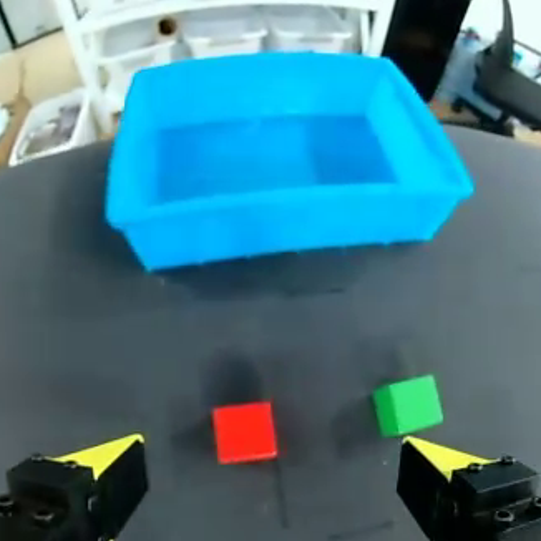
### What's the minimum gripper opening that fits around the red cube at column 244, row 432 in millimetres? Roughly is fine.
33

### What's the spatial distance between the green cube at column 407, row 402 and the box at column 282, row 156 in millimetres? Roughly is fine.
219

